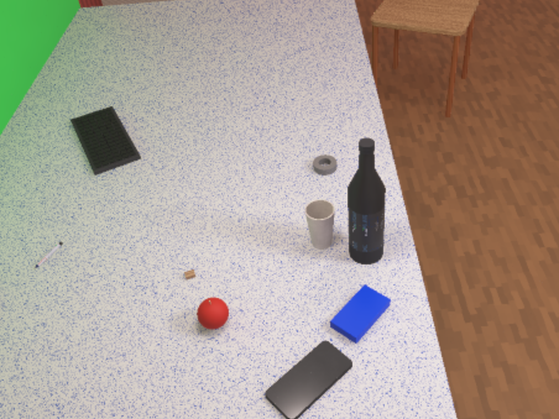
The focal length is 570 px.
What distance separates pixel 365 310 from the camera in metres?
1.122

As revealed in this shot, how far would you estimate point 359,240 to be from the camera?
1189 mm

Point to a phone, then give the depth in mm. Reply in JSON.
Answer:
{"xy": [308, 381], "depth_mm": 1039}

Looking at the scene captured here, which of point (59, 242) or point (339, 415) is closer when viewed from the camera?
point (339, 415)

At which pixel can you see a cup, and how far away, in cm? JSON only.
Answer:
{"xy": [320, 226], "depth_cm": 122.0}

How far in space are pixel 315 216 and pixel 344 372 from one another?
0.364 m

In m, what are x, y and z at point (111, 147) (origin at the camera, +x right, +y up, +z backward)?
(-0.468, 0.173, -1.616)

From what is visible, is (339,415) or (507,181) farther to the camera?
(507,181)

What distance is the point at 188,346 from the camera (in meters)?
1.129

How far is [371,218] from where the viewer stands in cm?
113.9

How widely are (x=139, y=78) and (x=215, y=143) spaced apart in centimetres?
49.9

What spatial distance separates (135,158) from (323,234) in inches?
24.74

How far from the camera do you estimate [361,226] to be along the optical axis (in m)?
1.158

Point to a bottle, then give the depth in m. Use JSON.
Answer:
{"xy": [366, 208], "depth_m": 1.120}

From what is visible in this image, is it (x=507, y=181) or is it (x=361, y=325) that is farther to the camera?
(x=507, y=181)

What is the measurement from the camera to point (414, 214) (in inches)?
90.64

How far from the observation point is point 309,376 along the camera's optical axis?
1046 mm

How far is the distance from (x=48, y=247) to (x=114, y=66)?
2.847 feet

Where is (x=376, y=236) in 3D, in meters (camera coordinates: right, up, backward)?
(0.201, -0.056, -1.180)

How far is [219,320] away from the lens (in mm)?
1120
